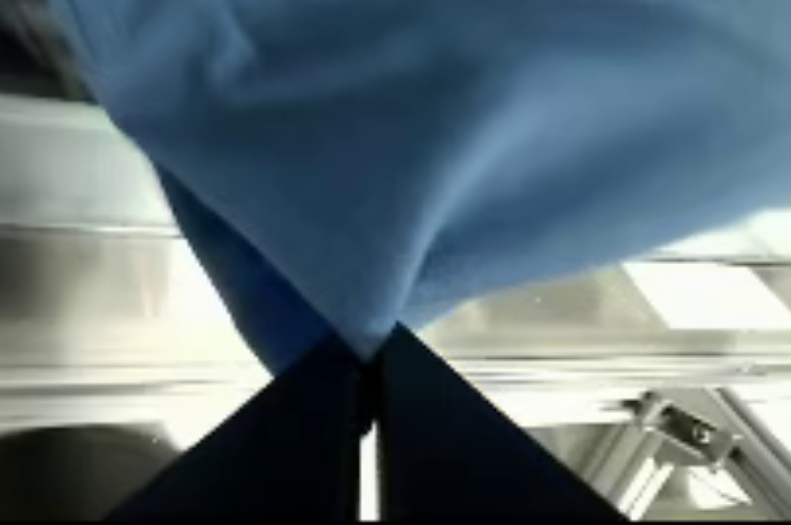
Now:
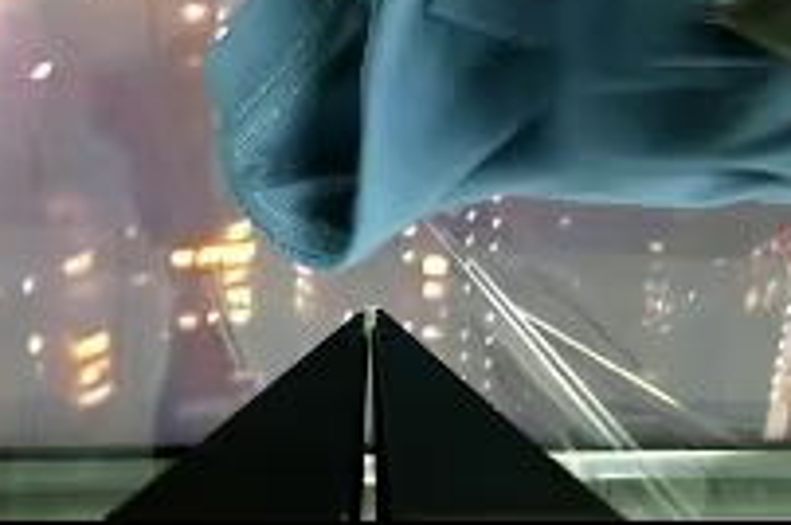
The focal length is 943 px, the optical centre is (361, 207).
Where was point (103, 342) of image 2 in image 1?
out of view
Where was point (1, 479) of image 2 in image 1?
out of view
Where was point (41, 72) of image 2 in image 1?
out of view
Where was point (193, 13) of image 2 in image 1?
out of view
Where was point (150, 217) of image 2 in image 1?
out of view
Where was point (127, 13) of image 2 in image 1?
out of view
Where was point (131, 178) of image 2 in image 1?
out of view
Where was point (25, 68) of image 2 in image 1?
out of view
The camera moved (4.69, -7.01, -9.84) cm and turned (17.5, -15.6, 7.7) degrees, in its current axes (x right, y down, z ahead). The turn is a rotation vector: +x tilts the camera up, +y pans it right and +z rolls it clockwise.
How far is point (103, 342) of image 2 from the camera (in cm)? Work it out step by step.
Match in image 1: out of view, so can't triangulate
Depth by eye: about 32.3 cm
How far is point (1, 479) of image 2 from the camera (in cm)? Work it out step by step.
Match in image 1: out of view, so can't triangulate
Depth by eye: about 33.2 cm
